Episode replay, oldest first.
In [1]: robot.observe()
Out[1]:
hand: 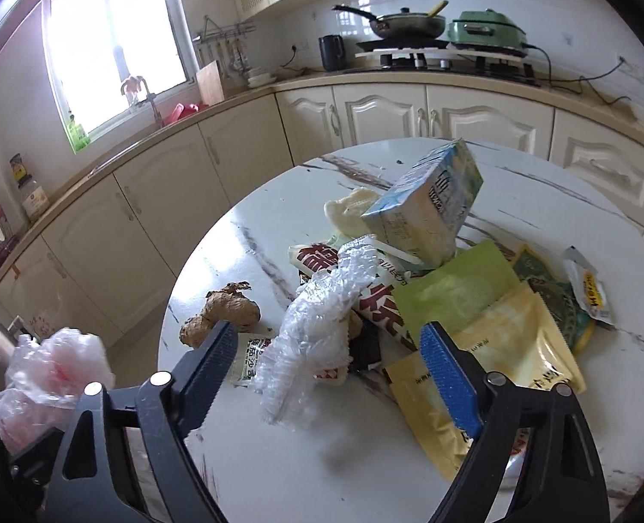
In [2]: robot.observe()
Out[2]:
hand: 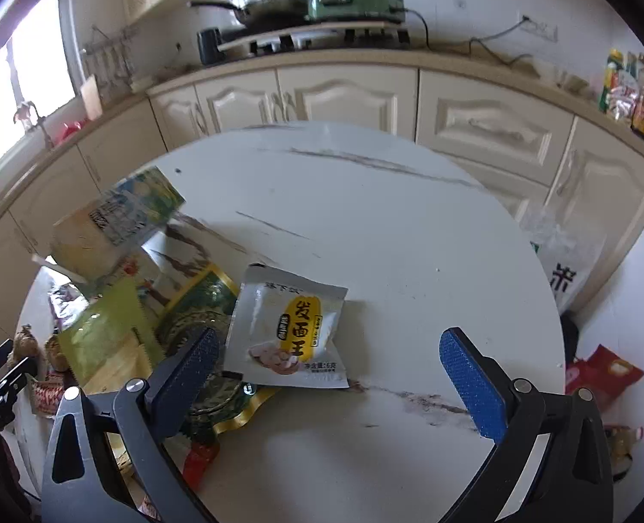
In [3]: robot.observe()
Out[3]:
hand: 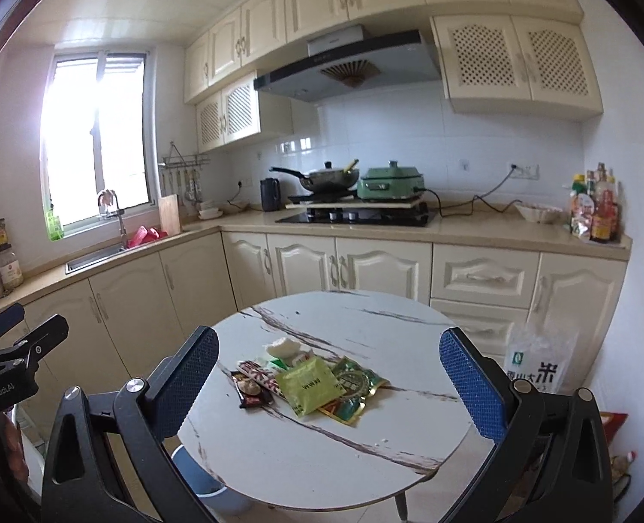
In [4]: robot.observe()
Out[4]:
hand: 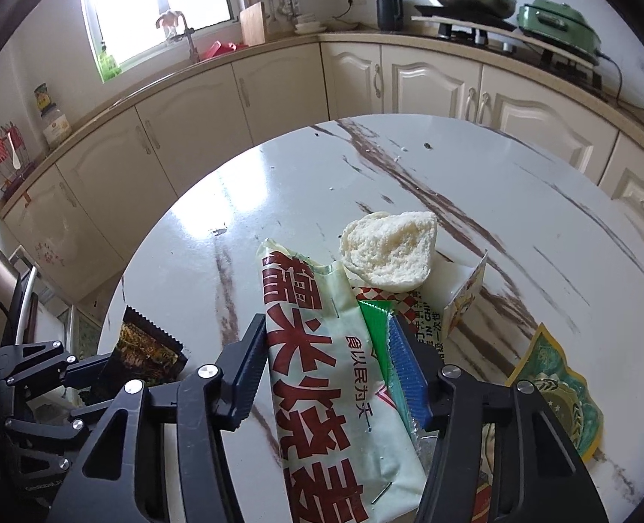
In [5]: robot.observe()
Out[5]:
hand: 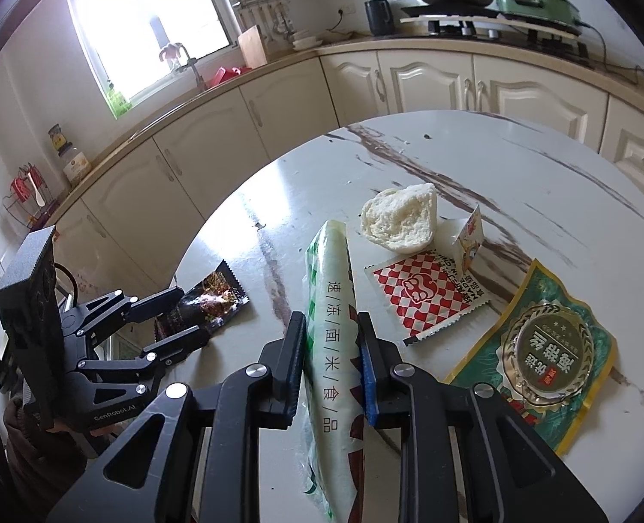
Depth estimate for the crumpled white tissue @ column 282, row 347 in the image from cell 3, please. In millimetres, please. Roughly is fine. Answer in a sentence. The picture puts the crumpled white tissue @ column 282, row 347 in the image from cell 3 at a depth of 441 mm.
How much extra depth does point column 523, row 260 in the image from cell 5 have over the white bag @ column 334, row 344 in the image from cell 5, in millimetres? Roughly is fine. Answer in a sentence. From the viewpoint, point column 523, row 260 in the image from cell 5 is farther than the white bag @ column 334, row 344 in the image from cell 5 by approximately 60 mm.
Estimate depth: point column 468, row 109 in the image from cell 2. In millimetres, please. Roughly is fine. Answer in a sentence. Along the camera's viewing axis, point column 468, row 109 in the image from cell 2 is 486 mm out.
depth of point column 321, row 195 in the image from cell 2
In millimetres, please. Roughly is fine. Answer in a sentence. Measured from the camera, point column 321, row 195 in the image from cell 2 is 231 mm away.
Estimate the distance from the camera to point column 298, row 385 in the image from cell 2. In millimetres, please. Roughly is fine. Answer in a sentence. The depth of point column 298, row 385 in the image from cell 2 is 115 mm.
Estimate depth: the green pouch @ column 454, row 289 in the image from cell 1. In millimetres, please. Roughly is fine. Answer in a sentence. The depth of the green pouch @ column 454, row 289 in the image from cell 1 is 138 mm.
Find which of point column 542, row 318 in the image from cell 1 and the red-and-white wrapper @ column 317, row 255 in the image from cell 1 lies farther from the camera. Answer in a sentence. Of the two, point column 542, row 318 in the image from cell 1 and the red-and-white wrapper @ column 317, row 255 in the image from cell 1, the farther is the red-and-white wrapper @ column 317, row 255 in the image from cell 1.
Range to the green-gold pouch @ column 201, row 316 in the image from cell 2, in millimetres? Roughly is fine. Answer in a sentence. Along the camera's viewing axis, the green-gold pouch @ column 201, row 316 in the image from cell 2 is 147 mm out.
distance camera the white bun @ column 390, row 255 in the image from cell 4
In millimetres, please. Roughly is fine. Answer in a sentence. The estimated depth of the white bun @ column 390, row 255 in the image from cell 4 from the camera is 139 mm.
